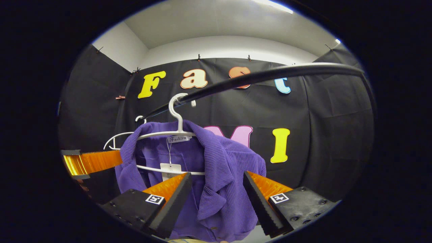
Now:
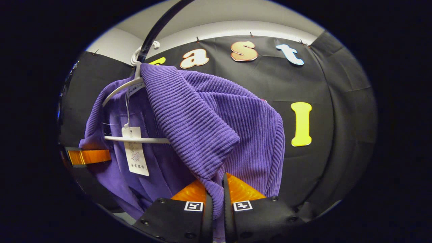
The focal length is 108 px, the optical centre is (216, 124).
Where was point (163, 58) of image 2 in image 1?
[163, 73]
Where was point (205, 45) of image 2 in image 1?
[205, 65]
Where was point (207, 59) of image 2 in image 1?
[206, 82]
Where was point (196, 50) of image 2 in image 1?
[196, 70]
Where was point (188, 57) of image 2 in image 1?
[189, 77]
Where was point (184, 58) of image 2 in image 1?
[184, 77]
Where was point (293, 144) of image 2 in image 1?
[271, 161]
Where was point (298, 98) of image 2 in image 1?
[279, 124]
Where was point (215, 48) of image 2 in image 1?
[214, 70]
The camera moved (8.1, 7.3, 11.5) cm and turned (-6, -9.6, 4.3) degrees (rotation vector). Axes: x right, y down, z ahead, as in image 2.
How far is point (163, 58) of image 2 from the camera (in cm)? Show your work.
Same point in image 1: (163, 73)
Lens distortion: too large to triangulate
Estimated depth: about 76.2 cm
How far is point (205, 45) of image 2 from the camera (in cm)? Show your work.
Same point in image 1: (205, 65)
Lens distortion: too large to triangulate
Estimated depth: about 68.6 cm
